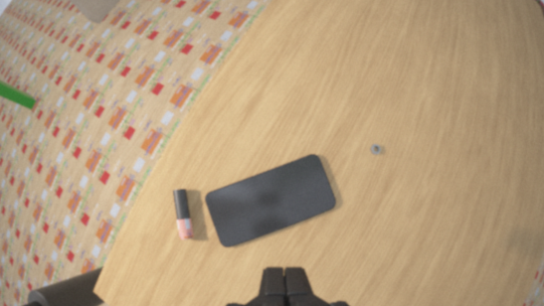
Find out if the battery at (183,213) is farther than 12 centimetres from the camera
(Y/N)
Y
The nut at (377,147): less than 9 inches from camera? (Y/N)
N
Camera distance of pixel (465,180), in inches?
12.7 inches
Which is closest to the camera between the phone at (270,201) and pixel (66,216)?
The phone at (270,201)
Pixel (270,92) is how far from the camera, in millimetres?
341 millimetres
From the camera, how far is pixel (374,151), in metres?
0.321 metres
